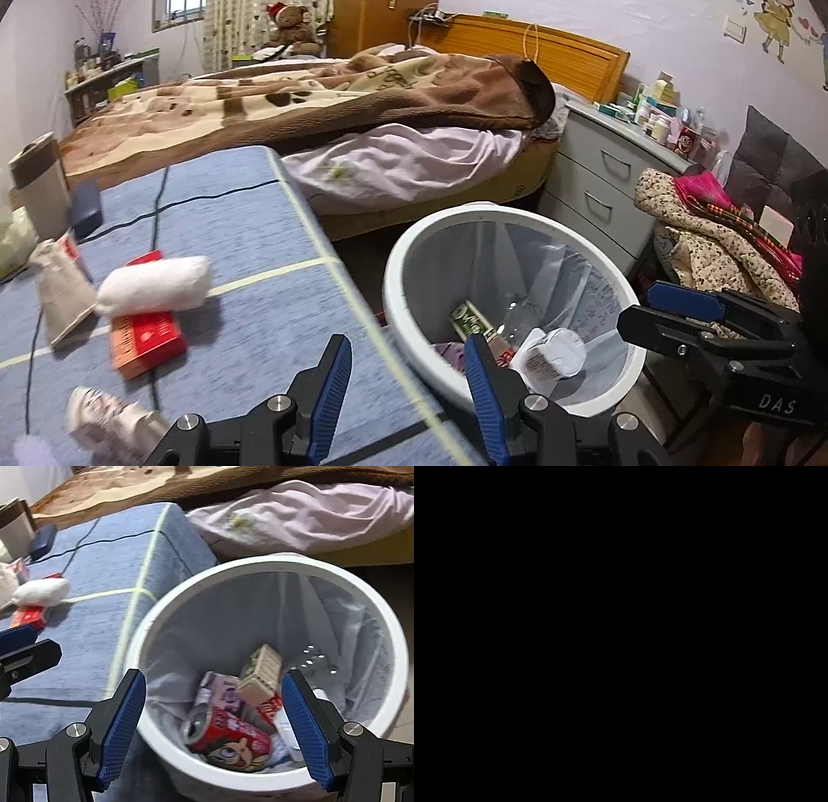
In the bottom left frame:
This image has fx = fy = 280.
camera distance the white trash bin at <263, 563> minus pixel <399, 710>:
0.139 meters
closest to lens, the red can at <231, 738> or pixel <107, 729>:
pixel <107, 729>
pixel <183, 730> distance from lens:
0.270 meters
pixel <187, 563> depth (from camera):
0.486 meters
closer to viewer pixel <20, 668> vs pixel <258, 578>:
pixel <20, 668>
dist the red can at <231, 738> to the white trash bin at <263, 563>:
0.188 meters
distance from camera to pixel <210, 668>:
0.330 meters
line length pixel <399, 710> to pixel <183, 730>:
0.199 meters
